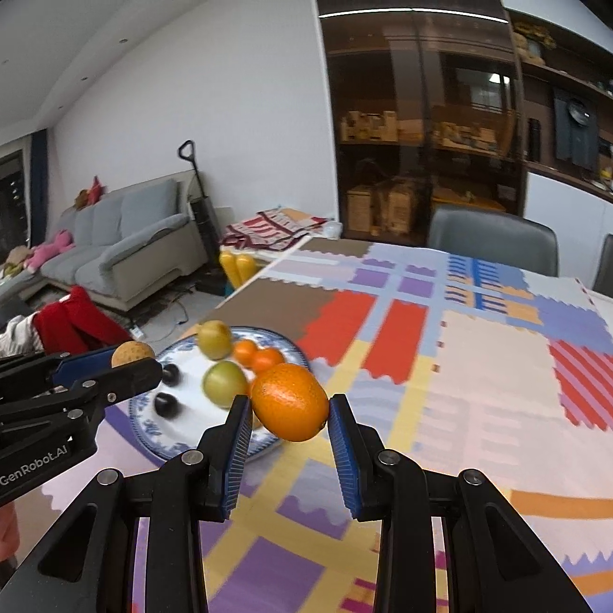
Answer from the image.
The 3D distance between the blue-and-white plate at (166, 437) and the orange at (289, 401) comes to 0.215 m.
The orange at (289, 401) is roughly 0.028 m across.
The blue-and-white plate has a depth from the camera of 0.262 m.
